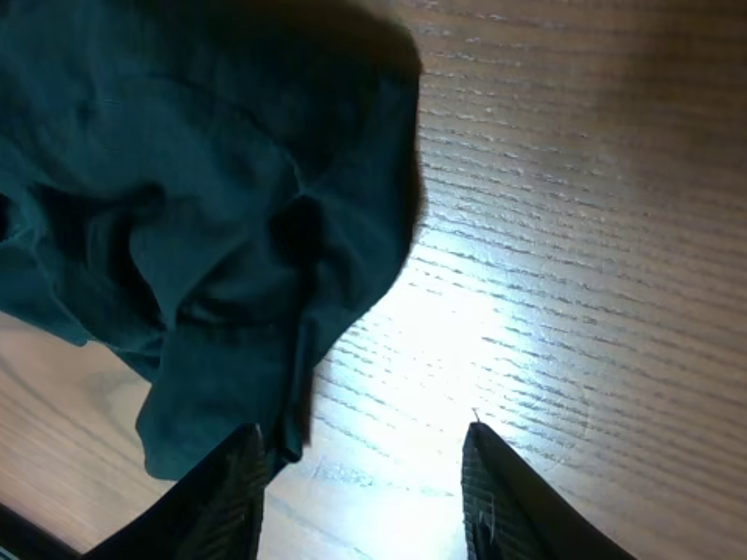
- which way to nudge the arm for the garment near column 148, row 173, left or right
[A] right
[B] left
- B
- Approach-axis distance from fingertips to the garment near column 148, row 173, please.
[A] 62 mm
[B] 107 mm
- B
